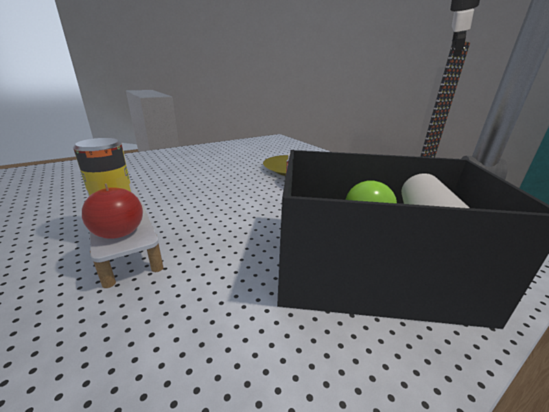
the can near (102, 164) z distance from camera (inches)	16.3
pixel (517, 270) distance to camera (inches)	12.4
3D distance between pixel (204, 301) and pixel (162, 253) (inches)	5.8
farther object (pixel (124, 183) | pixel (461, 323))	pixel (124, 183)
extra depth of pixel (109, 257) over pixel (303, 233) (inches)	2.0
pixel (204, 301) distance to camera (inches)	15.2
